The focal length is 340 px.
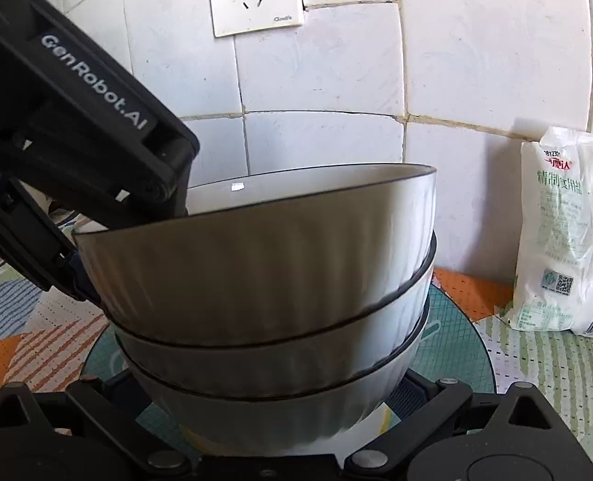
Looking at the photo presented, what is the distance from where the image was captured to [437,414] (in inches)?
2.72

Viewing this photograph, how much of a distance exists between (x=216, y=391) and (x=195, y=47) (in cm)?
33.3

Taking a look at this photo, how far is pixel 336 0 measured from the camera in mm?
222

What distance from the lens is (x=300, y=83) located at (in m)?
0.273

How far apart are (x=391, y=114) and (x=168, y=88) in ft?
0.774

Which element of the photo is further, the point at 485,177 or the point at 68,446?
the point at 485,177

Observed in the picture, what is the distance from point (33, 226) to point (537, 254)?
28.5 cm

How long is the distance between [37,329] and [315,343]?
0.954 ft

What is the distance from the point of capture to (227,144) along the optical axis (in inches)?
13.23

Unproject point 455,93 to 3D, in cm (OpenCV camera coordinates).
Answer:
(11.8, -11.1, 22.0)

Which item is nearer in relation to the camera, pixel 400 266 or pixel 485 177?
pixel 400 266

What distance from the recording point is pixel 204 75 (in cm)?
30.8

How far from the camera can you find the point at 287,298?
0.188 feet

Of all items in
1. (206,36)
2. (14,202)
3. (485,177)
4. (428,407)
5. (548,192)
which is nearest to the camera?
(428,407)

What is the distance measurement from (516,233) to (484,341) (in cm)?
9.5

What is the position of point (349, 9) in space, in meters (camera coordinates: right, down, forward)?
(0.045, -0.182, 0.222)

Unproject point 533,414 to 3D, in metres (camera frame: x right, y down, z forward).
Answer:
(0.064, 0.042, 0.066)

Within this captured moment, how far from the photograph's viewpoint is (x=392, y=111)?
0.250 m

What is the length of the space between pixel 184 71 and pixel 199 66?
0.020 metres

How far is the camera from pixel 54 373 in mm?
189

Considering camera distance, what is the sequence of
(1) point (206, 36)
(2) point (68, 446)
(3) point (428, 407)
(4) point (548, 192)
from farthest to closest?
(1) point (206, 36) > (4) point (548, 192) > (3) point (428, 407) > (2) point (68, 446)

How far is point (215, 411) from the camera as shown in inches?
2.63

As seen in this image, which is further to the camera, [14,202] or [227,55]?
[227,55]
